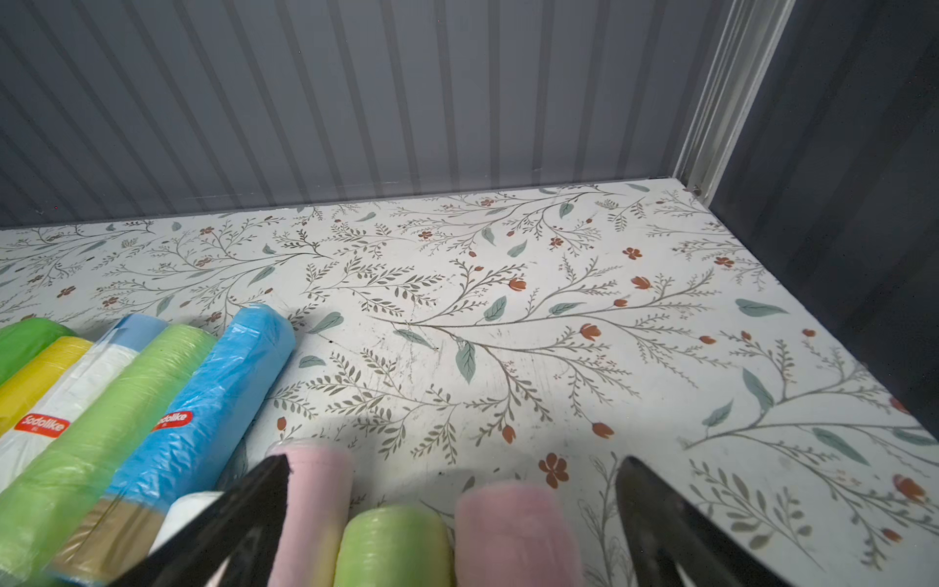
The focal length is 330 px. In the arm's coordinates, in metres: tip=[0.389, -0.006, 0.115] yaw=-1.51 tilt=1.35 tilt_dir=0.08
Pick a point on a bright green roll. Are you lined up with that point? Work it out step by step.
Bright green roll: pixel (396, 545)
Spot straight below the gripper: (468, 546)
Offset right in the image ≈ -0.029 m
Offset up in the image ≈ 0.001 m
Image right, in the arm's axes = (cos(yaw), sin(yaw)) = (cos(-1.51), sin(-1.51)) = (0.061, -0.998)
Image up, in the arm's axes = (-sin(yaw), cos(yaw)) = (0.998, 0.061)
Move = offset right × image right + offset up × image up = -0.029 × (0.061, -0.998) + 0.001 × (0.998, 0.061) = (-0.001, 0.029) m
Goal = tip + move = (0.389, -0.006) + (-0.001, 0.029) = (0.388, 0.023) m
Length of the move = √((-0.001)² + 0.029²) = 0.029 m
Lined up (within 0.02 m)? 0.029 ≥ 0.02, so no
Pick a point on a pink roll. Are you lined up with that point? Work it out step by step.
Pink roll: pixel (516, 545)
Spot straight below the gripper: (468, 546)
Offset right in the image ≈ 0.019 m
Offset up in the image ≈ -0.001 m
Image right, in the arm's axes = (cos(yaw), sin(yaw)) = (cos(-1.51), sin(-1.51)) = (0.061, -0.998)
Image up, in the arm's axes = (-sin(yaw), cos(yaw)) = (0.998, 0.061)
Move = offset right × image right + offset up × image up = 0.019 × (0.061, -0.998) + (-0.001) × (0.998, 0.061) = (0.000, -0.019) m
Goal = tip + move = (0.389, -0.006) + (0.000, -0.019) = (0.389, -0.025) m
Length of the move = √(0.000² + (-0.019)²) = 0.019 m
Lined up (within 0.02 m)? 0.019 < 0.02, so yes
